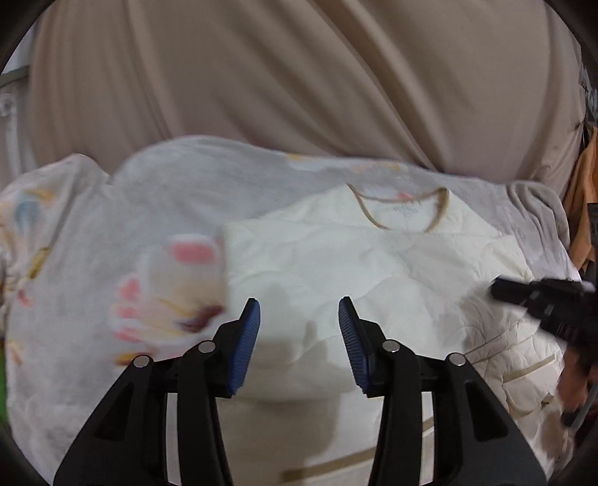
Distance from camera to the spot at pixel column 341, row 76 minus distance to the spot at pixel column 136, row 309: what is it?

6.6 cm

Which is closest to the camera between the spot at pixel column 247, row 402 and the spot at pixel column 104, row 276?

The spot at pixel column 247, row 402

